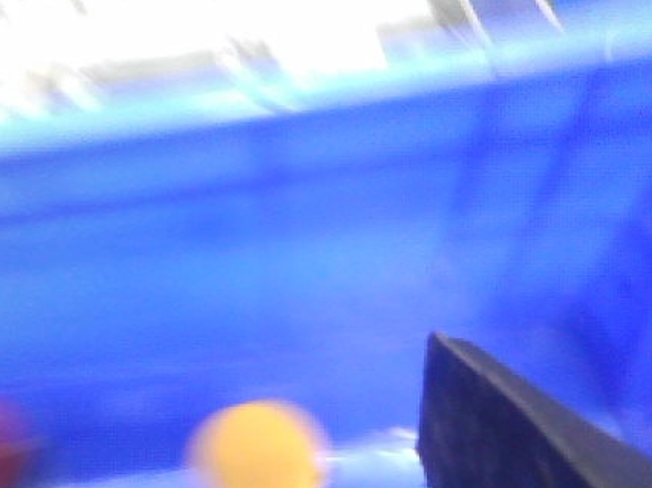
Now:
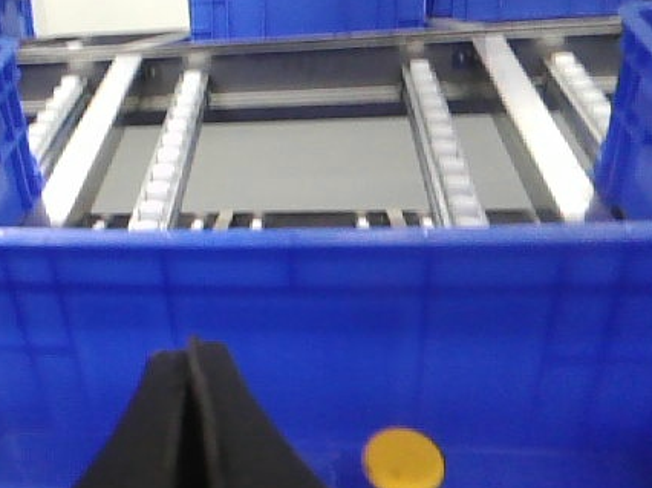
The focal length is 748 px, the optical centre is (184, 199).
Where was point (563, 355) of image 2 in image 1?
[477, 230]
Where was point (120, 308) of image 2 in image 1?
out of view
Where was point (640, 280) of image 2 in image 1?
[600, 117]
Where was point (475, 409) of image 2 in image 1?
[355, 308]
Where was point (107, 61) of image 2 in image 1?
out of view
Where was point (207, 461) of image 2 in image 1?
on the gripper
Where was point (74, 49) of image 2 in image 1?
out of view
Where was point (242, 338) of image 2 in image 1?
out of view
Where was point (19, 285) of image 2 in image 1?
out of view
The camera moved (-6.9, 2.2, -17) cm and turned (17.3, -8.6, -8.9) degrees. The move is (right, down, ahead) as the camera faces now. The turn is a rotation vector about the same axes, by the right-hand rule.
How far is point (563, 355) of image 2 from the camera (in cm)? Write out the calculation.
In image 1: (477, 230)
Lens distortion: small
Without the rotation = (477, 230) rotated by (-17.3, 8.6, 8.9) degrees = (615, 542)
Parallax in y = 542 - 355 = 187 px
Pixels from centre = 542 - 199 = 343 px
Depth = (focal length * move down - pixels from centre * move ahead) / parallax = (748 * 2.2 - 343 * (-17)) / 187 = (1645.6 - (-5831)) / 187 = 7476.6 / 187 = 40.0 cm
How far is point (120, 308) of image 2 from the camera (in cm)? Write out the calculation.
In image 1: out of view, so can't triangulate
Depth ≈ 42.2 cm
